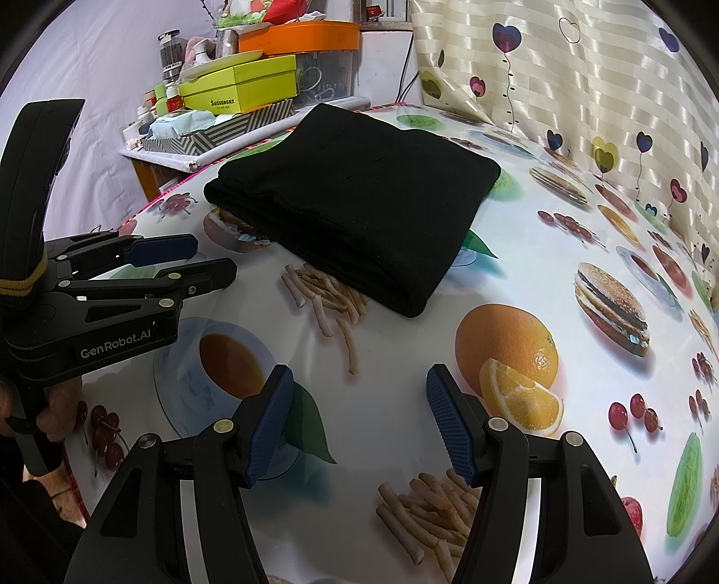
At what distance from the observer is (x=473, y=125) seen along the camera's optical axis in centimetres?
41.6

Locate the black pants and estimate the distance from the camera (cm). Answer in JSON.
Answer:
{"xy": [360, 198], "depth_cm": 16.2}

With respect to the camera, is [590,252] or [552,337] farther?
[590,252]

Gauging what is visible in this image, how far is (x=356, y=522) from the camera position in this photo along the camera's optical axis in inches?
3.34

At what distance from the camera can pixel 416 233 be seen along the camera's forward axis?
14.7 centimetres

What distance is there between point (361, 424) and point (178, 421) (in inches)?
3.60

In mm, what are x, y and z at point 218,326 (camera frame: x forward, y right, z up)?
(143, -79, -14)

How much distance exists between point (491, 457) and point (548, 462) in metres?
0.02

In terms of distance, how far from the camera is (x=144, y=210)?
238mm

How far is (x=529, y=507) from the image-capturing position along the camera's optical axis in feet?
0.26

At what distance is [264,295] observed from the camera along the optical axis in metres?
0.16

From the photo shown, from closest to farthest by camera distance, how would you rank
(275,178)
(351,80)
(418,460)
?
(418,460) < (275,178) < (351,80)

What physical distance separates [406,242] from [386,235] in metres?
0.01

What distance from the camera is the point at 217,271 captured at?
0.486 feet

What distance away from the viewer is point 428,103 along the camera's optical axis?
1.570 ft

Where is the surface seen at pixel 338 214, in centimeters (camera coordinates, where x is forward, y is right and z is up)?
(14.5, -1.0, 4.7)

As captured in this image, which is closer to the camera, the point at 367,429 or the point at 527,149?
the point at 367,429

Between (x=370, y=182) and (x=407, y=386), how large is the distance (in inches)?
5.27
